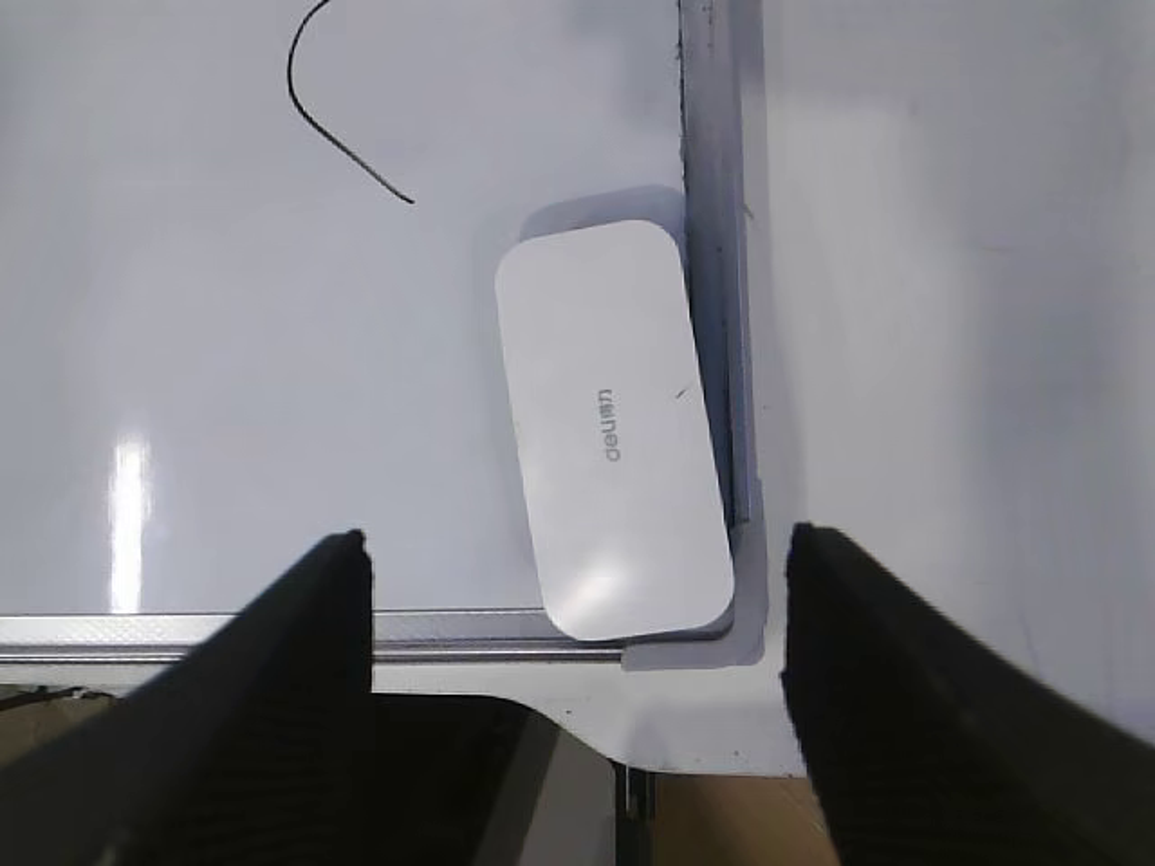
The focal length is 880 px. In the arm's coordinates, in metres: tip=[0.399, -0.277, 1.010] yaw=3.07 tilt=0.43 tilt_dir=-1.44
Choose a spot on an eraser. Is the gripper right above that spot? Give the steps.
Eraser: at (614, 428)
Going straight down, the gripper lands at: (608, 475)
Offset right in the image ≈ 0.001 m
Offset up in the image ≈ 0.015 m
Image right, in the arm's axes = (cos(yaw), sin(yaw)) = (cos(3.07), sin(3.07)) = (-0.997, 0.072)
Image up, in the arm's axes = (-sin(yaw), cos(yaw)) = (-0.072, -0.997)
Move = offset right × image right + offset up × image up = 0.001 × (-0.997, 0.072) + 0.015 × (-0.072, -0.997) = (-0.002, -0.015) m
Target = tip + move = (0.399, -0.277) + (-0.002, -0.015) = (0.397, -0.292) m
Length of the move = √((-0.002)² + (-0.015)²) = 0.015 m
Lined up (within 0.02 m)? 0.015 < 0.02, so yes
